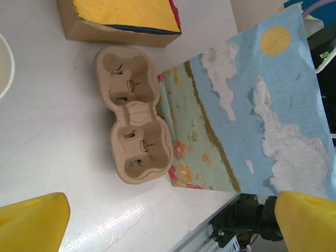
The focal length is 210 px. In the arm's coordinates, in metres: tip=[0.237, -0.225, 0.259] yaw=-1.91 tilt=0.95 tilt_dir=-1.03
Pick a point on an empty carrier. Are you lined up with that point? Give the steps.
Empty carrier: pixel (134, 121)
Going straight down, the gripper lands at: (51, 185)
Offset right in the picture ≈ 0.094 m
Offset up in the picture ≈ 0.092 m
Picture right, in the arm's axes = (cos(yaw), sin(yaw)) = (cos(-1.91), sin(-1.91)) = (-0.333, -0.943)
Picture up, in the arm's axes = (-sin(yaw), cos(yaw)) = (0.943, -0.333)
Move = offset right × picture right + offset up × picture up = 0.094 × (-0.333, -0.943) + 0.092 × (0.943, -0.333) = (0.055, -0.119) m
Goal = tip + move = (0.237, -0.225) + (0.055, -0.119) = (0.292, -0.344) m
Length of the move = √(0.055² + (-0.119)²) = 0.131 m
Lined up (within 0.02 m)? 0.131 ≥ 0.02, so no
